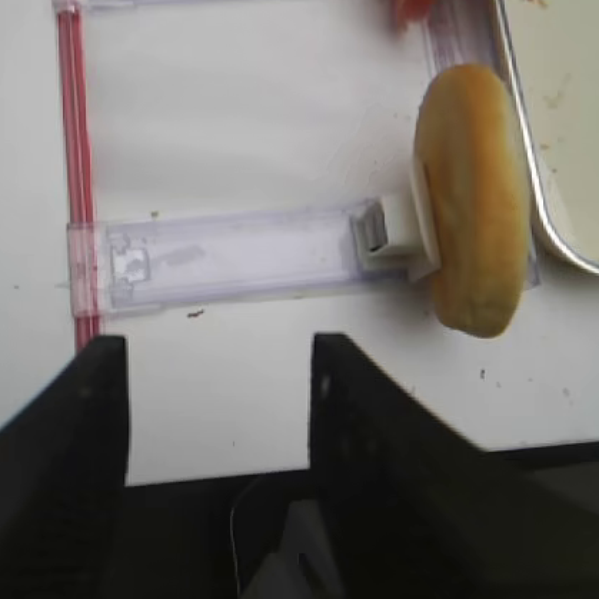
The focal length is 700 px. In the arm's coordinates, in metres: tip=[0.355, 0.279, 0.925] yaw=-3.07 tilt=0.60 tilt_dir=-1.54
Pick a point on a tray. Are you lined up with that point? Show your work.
Tray: at (558, 233)
Spot straight below the gripper: (204, 382)
Gap right in the image ≈ 0.150 m
Gap up in the image ≈ 0.061 m
Image right, in the arm's axes = (cos(yaw), sin(yaw)) = (cos(-3.07), sin(-3.07)) = (-0.997, -0.072)
Image up, in the arm's axes = (-sin(yaw), cos(yaw)) = (0.072, -0.997)
Move = gap right × image right + gap up × image up = 0.150 × (-0.997, -0.072) + 0.061 × (0.072, -0.997) = (-0.145, -0.072) m
Target = tip + move = (0.355, 0.279) + (-0.145, -0.072) = (0.210, 0.207) m
Distance to move = √((-0.145)² + (-0.072)²) = 0.162 m
Lined up (within 0.02 m)? 0.162 ≥ 0.02, so no
